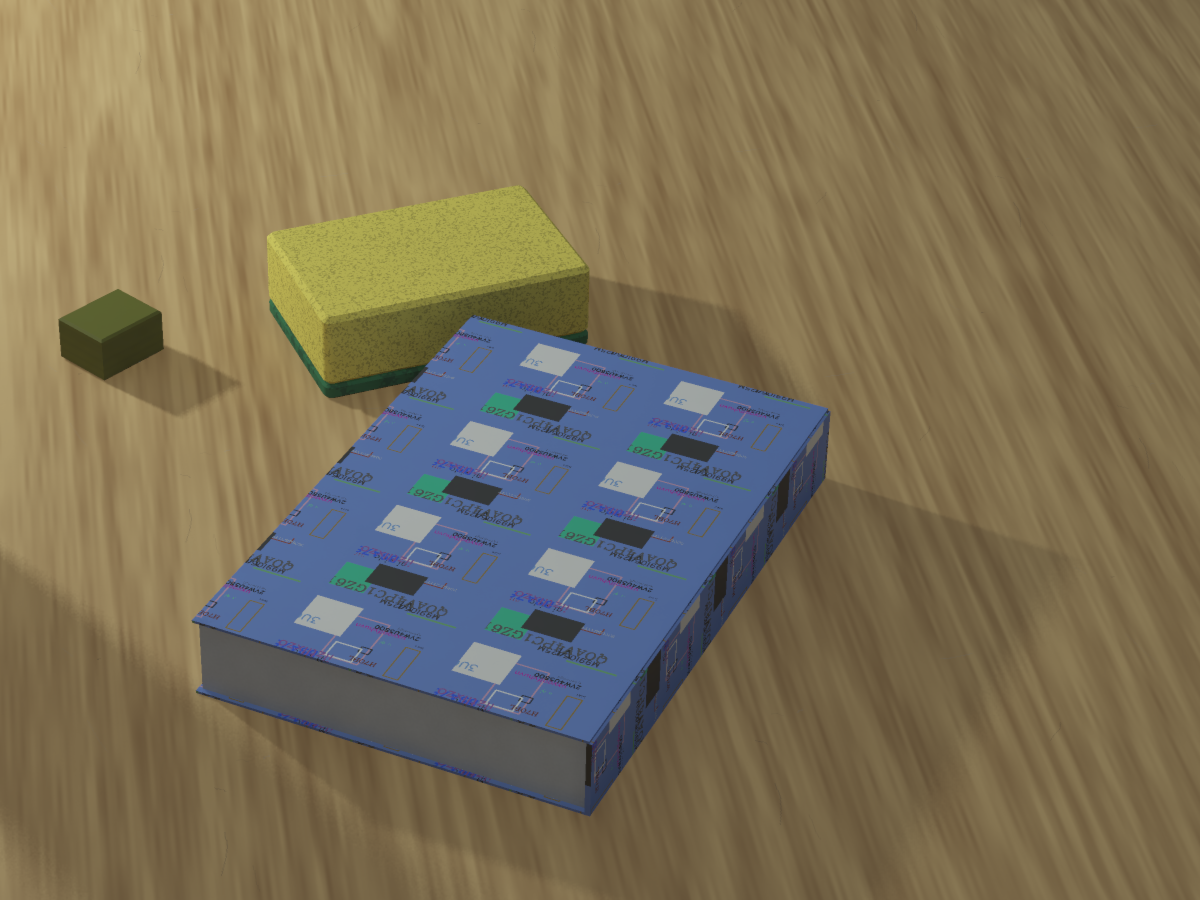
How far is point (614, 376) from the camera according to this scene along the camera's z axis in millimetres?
1222

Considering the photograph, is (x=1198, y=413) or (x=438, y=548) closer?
(x=438, y=548)

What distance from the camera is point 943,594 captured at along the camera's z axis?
45.96 inches

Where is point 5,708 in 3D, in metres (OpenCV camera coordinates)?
(-0.199, 0.087, 1.102)

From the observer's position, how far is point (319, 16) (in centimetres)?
152.4

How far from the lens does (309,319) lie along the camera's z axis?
1258mm

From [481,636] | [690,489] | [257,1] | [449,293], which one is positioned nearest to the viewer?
[481,636]

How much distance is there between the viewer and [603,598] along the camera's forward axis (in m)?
1.109

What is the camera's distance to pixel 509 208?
1312mm

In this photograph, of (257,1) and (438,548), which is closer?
(438,548)

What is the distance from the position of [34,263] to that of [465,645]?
342 millimetres

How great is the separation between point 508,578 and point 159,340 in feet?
0.763

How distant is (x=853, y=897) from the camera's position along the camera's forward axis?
1.035 metres

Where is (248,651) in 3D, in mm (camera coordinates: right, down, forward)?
(-117, 67, 1093)

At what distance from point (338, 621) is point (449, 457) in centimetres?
10.3

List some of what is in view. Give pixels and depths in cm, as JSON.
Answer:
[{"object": "sponge", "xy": [420, 284], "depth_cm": 126.2}]

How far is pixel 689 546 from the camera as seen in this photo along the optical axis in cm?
113.5

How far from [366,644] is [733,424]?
184 millimetres
